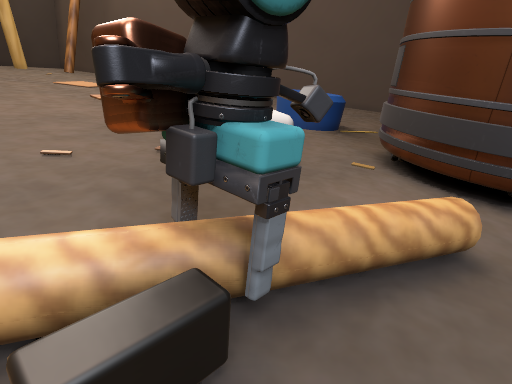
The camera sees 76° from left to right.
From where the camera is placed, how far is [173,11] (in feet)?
8.794

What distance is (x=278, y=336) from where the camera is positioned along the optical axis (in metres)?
0.257

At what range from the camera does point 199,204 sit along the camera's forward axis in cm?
48.1

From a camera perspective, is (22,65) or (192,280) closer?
(192,280)

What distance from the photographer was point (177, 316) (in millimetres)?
178

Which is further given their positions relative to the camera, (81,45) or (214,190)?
(81,45)

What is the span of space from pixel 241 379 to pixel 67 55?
3240 millimetres

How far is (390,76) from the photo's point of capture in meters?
2.271

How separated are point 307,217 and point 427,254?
0.158 m

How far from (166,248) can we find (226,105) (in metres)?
0.111

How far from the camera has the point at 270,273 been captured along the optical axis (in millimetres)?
255

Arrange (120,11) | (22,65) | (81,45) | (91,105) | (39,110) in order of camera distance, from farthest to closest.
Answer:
(81,45)
(120,11)
(22,65)
(91,105)
(39,110)

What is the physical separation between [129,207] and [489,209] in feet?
2.017

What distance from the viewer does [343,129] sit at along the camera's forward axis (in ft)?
4.452

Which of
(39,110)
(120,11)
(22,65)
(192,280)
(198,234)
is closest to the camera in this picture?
(192,280)

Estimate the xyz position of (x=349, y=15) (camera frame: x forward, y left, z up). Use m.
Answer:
(2.250, -0.639, 1.207)

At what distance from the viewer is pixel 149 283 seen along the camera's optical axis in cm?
23.0

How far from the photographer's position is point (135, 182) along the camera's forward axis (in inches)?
21.16

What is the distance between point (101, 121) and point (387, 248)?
92.2 cm

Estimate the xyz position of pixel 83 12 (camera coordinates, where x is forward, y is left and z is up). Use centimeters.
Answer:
(298.0, 156.2, 162.6)

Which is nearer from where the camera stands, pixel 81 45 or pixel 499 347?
pixel 499 347

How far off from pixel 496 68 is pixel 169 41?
1.915ft

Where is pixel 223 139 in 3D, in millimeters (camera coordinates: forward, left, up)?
(218, 22, 35)
